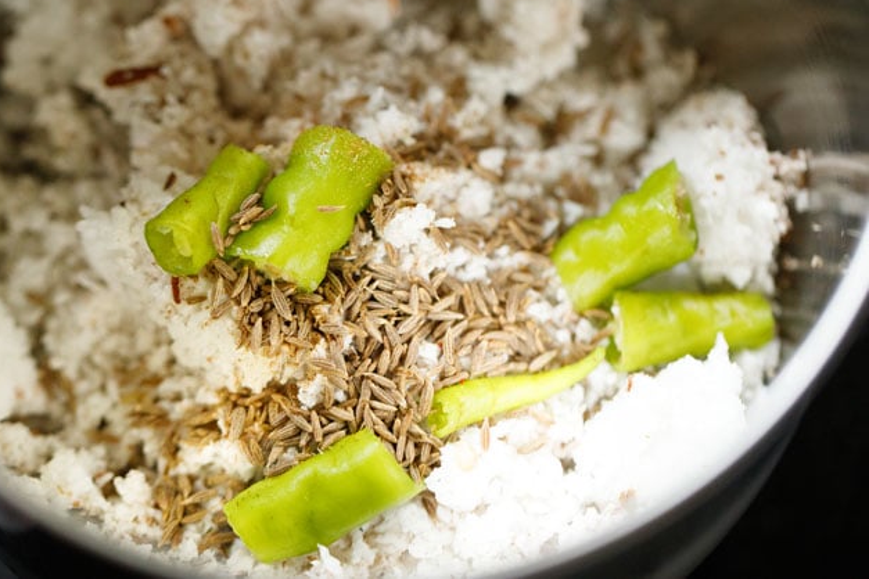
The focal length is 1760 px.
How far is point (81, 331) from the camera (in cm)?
19.3
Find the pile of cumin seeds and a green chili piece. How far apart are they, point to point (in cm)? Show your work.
Pile of cumin seeds: pixel (374, 337), depth ≈ 18.2 cm
Green chili piece: pixel (320, 497), depth ≈ 17.4 cm
Offset across the image ≈ 1.6 cm
Depth offset = 18.2 - 17.4 = 0.8 cm
Straight-line distance = √(offset across the image² + depth offset²) = √(1.6² + 0.8²) = 1.8 cm
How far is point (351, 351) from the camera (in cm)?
18.2
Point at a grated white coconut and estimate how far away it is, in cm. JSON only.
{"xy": [384, 74], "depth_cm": 20.0}
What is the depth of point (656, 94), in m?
0.205
